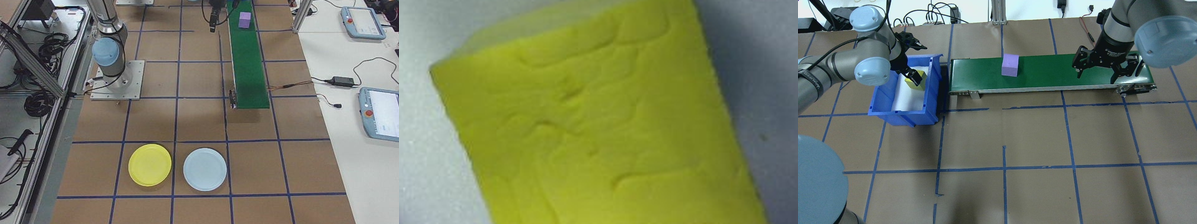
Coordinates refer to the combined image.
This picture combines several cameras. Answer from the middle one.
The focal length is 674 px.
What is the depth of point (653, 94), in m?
0.15
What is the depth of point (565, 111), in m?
0.15
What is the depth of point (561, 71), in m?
0.15
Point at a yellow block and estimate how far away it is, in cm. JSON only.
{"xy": [599, 137], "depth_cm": 15.1}
